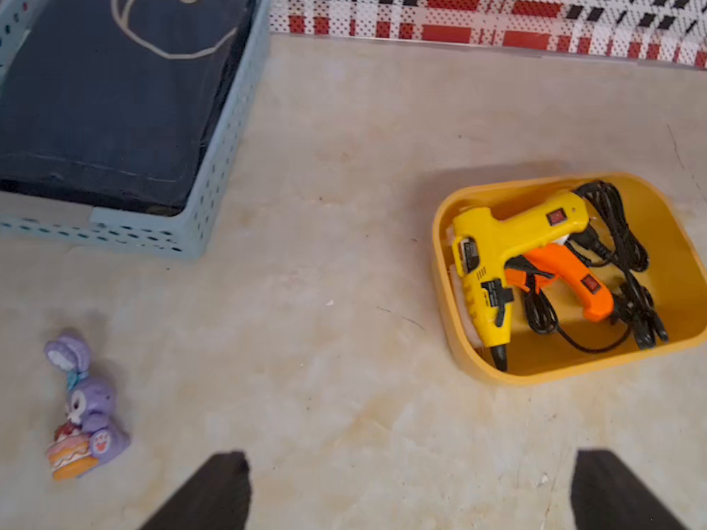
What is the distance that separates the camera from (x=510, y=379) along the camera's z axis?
1.147 feet

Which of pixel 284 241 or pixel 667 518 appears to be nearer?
pixel 667 518

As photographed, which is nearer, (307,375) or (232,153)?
(307,375)

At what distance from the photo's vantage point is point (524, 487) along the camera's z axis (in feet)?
1.263

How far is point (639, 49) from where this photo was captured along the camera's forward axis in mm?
613

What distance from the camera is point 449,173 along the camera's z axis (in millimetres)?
492

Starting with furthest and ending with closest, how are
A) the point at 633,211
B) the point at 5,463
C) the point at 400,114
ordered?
the point at 400,114 > the point at 633,211 > the point at 5,463

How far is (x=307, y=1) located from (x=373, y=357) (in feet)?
1.323

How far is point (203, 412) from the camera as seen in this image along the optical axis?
1.283ft

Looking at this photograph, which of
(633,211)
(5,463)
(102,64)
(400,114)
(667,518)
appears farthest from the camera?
(400,114)

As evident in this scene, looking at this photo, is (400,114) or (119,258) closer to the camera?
(119,258)

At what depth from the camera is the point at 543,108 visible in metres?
0.540

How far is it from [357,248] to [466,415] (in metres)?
0.166

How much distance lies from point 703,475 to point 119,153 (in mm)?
542

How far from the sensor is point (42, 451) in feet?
1.231

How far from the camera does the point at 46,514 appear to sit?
0.362m

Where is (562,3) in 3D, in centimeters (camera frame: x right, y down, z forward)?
(27.2, -31.7, 56.0)

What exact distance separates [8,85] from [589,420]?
0.552 metres

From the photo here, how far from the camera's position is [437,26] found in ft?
1.939

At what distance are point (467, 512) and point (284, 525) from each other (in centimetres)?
13.4

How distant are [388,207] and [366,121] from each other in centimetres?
10.4

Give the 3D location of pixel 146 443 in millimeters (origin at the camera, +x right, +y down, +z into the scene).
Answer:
(-146, 117, 381)

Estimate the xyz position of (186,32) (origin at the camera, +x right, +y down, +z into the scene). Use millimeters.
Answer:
(-147, -197, 426)
